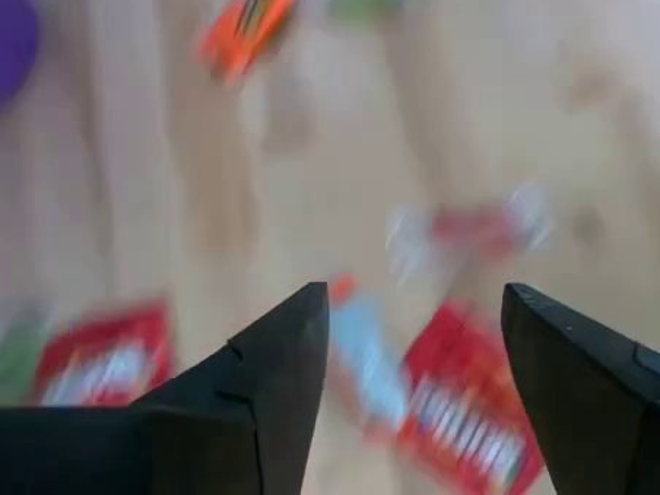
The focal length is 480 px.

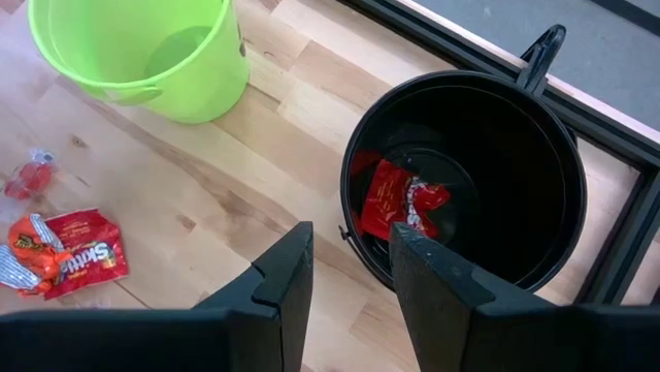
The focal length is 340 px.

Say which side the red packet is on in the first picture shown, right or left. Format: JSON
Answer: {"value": "left"}
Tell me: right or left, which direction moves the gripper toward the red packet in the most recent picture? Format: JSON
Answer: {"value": "left"}
